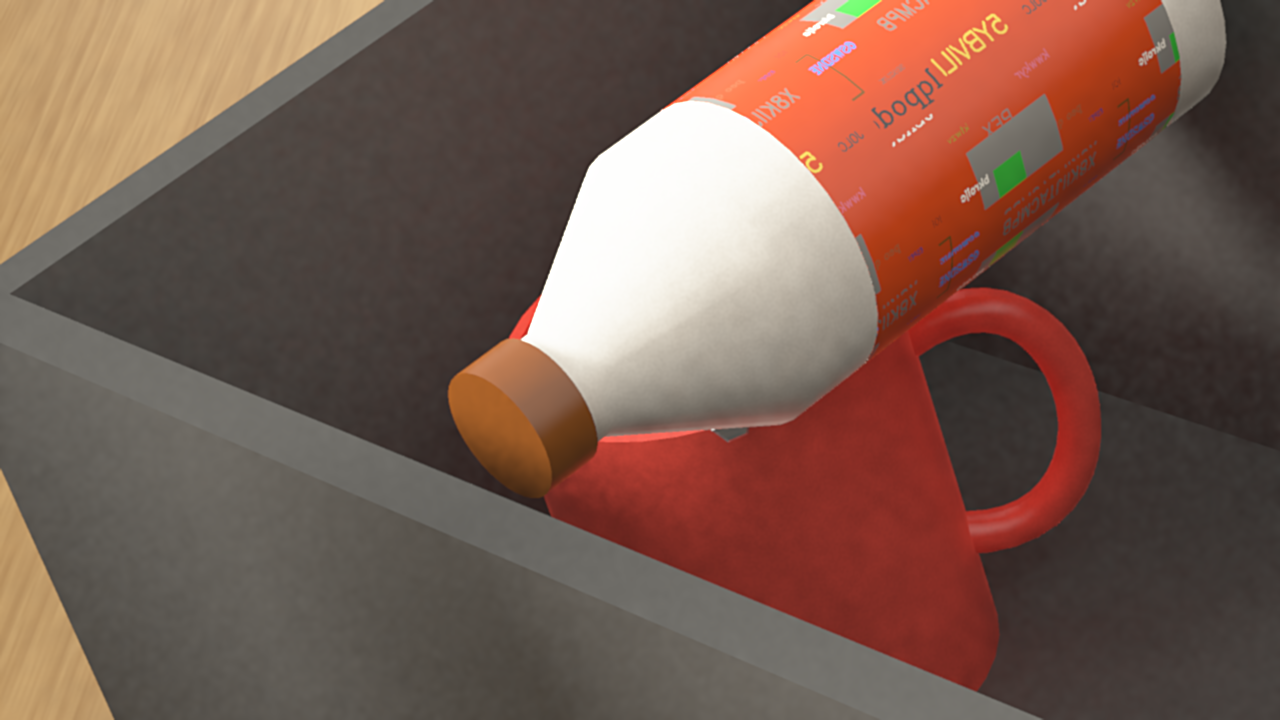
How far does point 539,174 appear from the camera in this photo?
3.304 ft

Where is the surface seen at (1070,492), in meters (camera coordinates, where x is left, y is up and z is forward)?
(-0.099, -0.030, 0.981)

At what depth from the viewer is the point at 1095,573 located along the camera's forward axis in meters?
1.01

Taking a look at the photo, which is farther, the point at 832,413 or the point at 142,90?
the point at 142,90

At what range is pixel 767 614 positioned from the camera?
2.427 feet

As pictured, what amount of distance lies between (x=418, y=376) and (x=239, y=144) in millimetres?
81

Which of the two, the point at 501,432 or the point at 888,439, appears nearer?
the point at 501,432

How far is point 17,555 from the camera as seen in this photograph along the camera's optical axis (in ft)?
3.80

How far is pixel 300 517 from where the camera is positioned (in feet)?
2.74

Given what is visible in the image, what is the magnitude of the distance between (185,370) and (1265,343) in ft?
0.91

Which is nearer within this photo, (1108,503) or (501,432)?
(501,432)

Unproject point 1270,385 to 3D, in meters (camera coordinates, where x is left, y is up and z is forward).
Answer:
(-0.150, -0.006, 1.012)

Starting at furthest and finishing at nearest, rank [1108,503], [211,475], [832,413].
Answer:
[1108,503], [832,413], [211,475]

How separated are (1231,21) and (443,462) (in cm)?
21.3

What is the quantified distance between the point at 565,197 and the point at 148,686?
0.518ft

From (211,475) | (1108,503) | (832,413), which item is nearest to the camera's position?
(211,475)

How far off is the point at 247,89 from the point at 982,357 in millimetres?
340

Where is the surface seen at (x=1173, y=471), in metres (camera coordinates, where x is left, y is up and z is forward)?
(-0.129, -0.027, 1.030)

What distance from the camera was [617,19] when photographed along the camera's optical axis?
3.319 feet

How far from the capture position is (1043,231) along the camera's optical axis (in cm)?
104.6

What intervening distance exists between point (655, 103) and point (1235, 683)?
19.9 centimetres

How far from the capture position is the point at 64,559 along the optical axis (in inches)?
37.16

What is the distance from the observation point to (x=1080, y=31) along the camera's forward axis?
89.8cm
